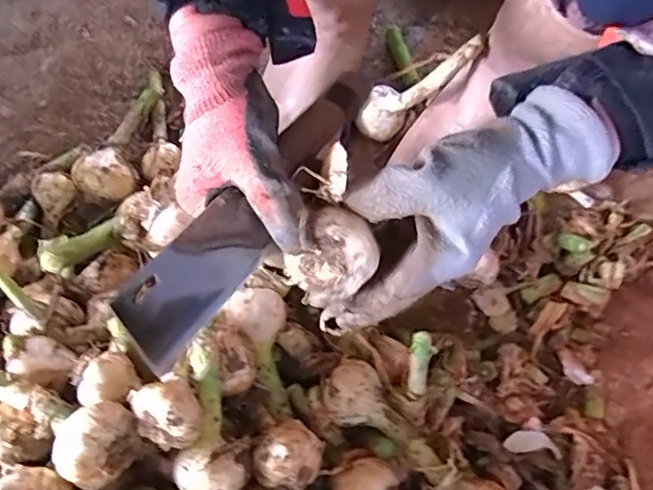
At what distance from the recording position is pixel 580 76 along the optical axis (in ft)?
1.037

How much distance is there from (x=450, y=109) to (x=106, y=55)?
1.211 feet

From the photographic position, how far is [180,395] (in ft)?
1.018

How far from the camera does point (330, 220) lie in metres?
0.295

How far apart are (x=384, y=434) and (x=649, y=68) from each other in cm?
28.7

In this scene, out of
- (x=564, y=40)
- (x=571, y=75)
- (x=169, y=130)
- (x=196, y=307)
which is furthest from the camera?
(x=169, y=130)

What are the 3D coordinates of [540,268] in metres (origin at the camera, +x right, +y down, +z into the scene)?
(0.205, 0.024, 0.542)

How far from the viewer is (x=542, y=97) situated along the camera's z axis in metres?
0.319

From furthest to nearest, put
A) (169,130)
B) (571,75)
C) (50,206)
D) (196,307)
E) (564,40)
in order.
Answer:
(169,130)
(50,206)
(564,40)
(571,75)
(196,307)

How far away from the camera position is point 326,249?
294 mm

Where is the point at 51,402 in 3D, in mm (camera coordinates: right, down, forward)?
(-184, 105, 318)

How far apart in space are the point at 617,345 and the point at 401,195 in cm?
36.8

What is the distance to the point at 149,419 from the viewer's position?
11.96 inches

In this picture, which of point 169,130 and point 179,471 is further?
point 169,130

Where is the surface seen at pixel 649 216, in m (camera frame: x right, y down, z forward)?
(0.316, -0.027, 0.569)

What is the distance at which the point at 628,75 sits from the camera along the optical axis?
299mm

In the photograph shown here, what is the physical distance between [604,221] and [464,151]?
0.341m

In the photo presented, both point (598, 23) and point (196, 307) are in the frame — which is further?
point (598, 23)

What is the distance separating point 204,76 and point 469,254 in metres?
0.183

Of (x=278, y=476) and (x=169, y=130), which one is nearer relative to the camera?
(x=278, y=476)

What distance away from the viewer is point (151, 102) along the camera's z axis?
20.21 inches

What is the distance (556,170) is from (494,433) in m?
0.289

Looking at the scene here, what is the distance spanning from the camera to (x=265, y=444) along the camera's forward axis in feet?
1.113
